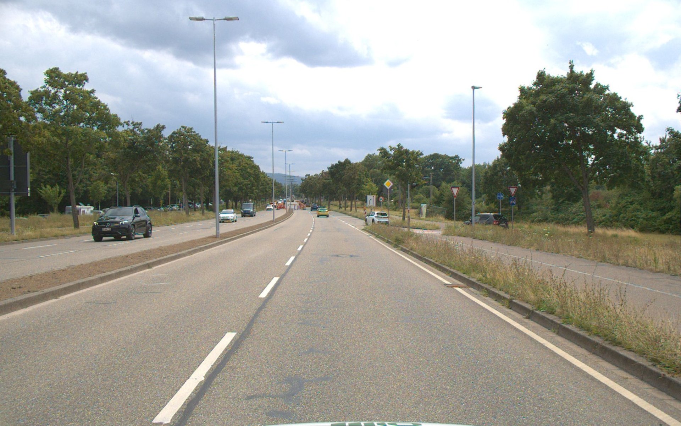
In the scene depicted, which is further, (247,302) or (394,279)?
(394,279)

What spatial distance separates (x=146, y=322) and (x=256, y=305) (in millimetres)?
2037

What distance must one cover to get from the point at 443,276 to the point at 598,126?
28.1 m

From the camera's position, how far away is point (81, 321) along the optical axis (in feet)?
25.5

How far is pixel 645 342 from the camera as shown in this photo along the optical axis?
18.9 ft

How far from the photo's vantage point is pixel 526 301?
357 inches

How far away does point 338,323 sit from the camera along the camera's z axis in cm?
780

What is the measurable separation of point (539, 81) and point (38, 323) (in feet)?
128

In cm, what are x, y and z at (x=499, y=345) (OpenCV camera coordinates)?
(178, 150, 663)

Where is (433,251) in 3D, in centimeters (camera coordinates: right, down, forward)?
(273, 125, 1789)

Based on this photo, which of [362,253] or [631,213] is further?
[631,213]

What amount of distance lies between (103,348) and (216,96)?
75.6ft

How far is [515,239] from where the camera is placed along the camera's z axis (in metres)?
22.5

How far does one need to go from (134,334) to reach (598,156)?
37408mm

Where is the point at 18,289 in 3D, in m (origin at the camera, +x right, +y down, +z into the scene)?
(-5.46, 1.27, 9.56)

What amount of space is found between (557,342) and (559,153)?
35.9m

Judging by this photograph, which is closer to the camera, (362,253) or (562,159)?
(362,253)

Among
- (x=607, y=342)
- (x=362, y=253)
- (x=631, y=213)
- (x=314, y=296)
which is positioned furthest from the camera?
(x=631, y=213)

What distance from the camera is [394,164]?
60.2 meters

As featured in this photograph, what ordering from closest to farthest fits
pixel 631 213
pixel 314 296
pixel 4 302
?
pixel 4 302 → pixel 314 296 → pixel 631 213

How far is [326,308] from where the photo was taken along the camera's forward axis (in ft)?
29.5

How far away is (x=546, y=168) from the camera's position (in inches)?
1700

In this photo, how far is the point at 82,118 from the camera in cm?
4032
